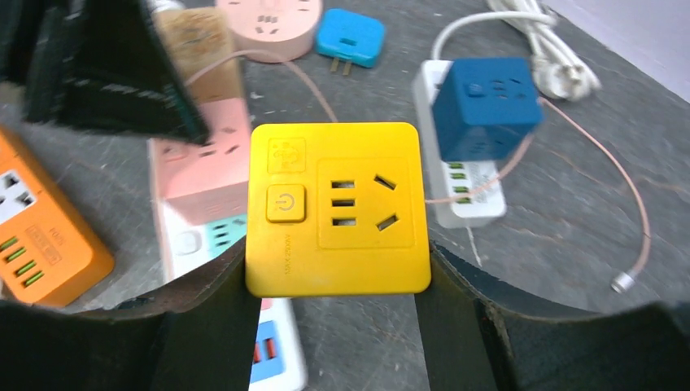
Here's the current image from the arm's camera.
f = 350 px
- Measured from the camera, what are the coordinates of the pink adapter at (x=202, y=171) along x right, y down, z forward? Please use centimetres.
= (-8.3, -1.5, 20.7)
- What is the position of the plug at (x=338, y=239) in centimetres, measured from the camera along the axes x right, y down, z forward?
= (-0.1, 1.3, 11.0)
